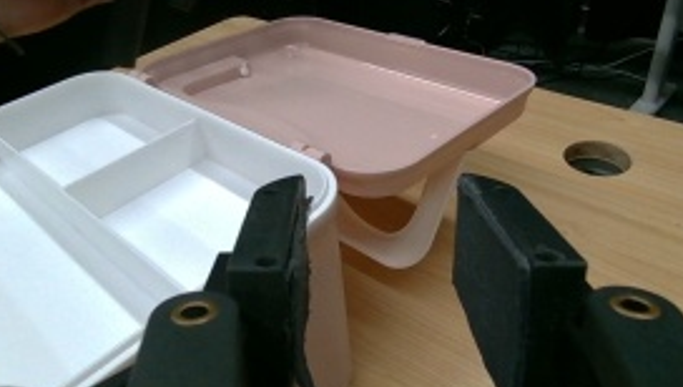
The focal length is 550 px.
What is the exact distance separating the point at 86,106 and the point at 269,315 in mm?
308

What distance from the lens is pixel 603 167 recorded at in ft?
1.402

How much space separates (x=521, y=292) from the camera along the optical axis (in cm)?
7.2

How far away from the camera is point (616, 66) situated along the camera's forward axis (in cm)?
183.3

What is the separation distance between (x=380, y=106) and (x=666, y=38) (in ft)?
4.904

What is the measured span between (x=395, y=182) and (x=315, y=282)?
0.190ft

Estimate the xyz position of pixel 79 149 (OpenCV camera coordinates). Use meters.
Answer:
(-0.151, -0.025, 0.312)

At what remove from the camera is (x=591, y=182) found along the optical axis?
41.0 centimetres

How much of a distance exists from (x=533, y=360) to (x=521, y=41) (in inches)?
85.61

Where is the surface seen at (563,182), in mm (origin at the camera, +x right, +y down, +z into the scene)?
(168, -9, 413)

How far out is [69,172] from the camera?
29.4 centimetres

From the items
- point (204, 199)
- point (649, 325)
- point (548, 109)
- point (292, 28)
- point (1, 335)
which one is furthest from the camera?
point (548, 109)

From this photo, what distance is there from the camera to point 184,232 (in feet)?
0.806

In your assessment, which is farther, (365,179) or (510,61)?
(510,61)

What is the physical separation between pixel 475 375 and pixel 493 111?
0.460 ft

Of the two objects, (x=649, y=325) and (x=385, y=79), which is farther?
(x=385, y=79)

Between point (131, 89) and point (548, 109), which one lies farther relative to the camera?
point (548, 109)

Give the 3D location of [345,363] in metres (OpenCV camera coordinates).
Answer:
(0.002, 0.085, 0.275)

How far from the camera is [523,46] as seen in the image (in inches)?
80.10

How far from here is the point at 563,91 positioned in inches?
70.21

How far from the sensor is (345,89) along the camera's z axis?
382 mm

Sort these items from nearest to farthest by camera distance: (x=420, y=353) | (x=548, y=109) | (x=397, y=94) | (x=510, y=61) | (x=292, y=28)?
(x=420, y=353)
(x=397, y=94)
(x=292, y=28)
(x=548, y=109)
(x=510, y=61)

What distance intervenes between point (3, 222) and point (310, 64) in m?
0.240
